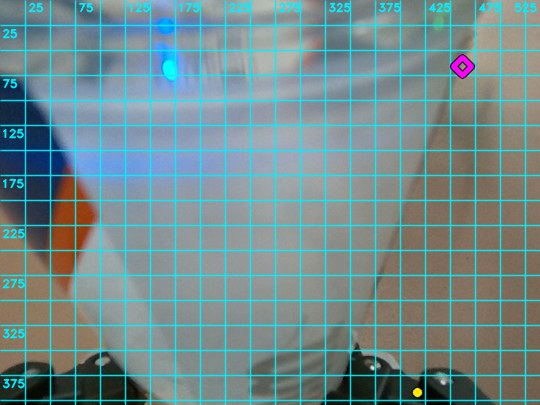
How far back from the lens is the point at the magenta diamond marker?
Depth: 47.1 cm.

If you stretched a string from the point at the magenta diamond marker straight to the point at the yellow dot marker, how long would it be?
48.4 cm

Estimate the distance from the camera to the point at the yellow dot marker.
About 10.6 cm from the camera.

